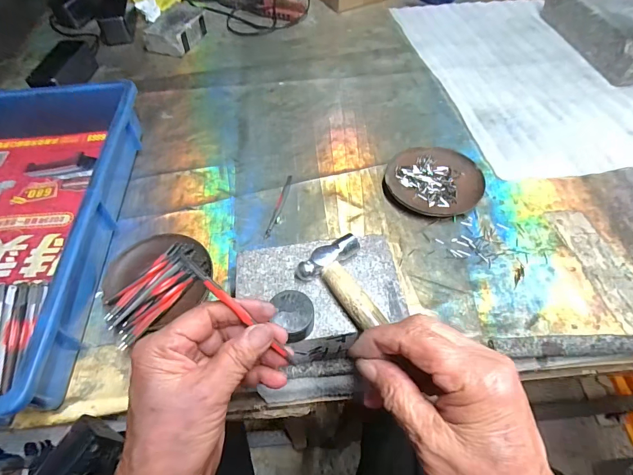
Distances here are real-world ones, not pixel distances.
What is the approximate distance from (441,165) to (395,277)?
22.0cm

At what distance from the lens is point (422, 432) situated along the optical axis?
0.18 meters

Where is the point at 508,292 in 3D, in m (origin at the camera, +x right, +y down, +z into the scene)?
(0.196, 0.057, 0.389)

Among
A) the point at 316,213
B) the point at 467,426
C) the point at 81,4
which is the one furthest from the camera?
the point at 81,4

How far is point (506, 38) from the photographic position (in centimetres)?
68.3

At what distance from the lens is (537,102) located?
1.862 ft

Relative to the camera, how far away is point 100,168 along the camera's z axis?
1.266 ft

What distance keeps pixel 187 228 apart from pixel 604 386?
0.97m

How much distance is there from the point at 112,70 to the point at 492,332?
0.75 m

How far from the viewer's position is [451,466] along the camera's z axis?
0.17 meters

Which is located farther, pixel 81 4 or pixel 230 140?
pixel 81 4

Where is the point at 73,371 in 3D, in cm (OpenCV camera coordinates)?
(-23.6, 12.9, 33.1)

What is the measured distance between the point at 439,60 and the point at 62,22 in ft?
2.53

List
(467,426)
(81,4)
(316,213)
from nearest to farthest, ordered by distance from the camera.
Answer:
(467,426)
(316,213)
(81,4)

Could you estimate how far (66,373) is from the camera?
0.32 meters

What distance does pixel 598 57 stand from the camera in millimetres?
624

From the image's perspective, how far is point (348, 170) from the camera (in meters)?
0.48

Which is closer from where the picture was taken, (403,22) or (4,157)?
(4,157)

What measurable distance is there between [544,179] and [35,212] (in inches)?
25.74

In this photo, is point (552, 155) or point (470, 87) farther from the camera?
point (470, 87)

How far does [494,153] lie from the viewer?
51.0cm

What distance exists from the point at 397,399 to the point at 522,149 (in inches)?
17.44

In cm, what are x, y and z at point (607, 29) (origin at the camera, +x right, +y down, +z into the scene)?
(44.7, -32.2, 59.7)
